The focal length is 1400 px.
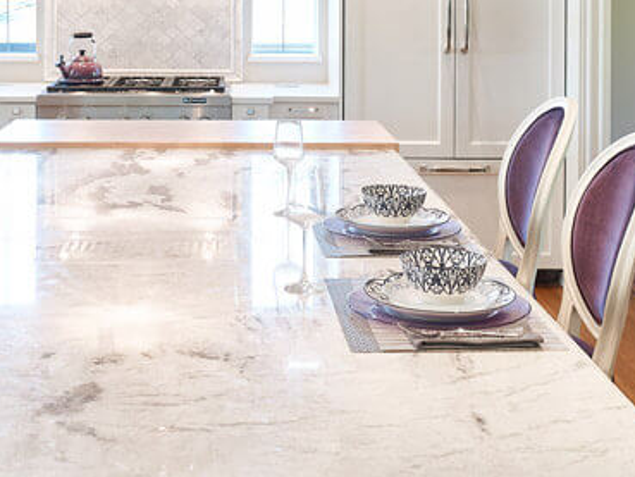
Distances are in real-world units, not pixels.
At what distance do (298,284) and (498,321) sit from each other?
1.15 ft

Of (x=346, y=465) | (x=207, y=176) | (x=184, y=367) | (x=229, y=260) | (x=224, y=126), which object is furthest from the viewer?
(x=224, y=126)

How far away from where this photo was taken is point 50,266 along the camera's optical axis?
221cm

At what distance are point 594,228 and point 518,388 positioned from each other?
1251mm

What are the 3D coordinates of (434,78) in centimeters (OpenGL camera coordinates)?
(49, 68, -611)

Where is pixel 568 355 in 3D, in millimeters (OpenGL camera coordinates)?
(297, -140, -1721)

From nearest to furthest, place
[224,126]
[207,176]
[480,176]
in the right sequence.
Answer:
[207,176]
[224,126]
[480,176]

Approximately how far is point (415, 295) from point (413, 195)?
2.13 feet

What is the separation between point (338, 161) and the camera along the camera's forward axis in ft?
12.0

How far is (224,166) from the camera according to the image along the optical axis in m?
3.55

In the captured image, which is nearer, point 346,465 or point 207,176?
point 346,465

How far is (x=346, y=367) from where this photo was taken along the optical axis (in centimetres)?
164

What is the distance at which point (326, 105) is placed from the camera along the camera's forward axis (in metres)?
6.17

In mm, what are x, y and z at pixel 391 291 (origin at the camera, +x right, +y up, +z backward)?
(100, -73, -1949)

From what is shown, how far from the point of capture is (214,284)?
2.10 meters

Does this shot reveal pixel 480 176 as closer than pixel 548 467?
No

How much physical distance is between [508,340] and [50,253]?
0.87 m

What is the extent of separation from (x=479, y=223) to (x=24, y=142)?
9.25 feet

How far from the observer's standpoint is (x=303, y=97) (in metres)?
6.16

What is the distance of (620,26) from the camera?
6888mm

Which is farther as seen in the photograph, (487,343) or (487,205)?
(487,205)

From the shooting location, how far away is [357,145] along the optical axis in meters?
3.88

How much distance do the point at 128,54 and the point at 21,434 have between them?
566 centimetres
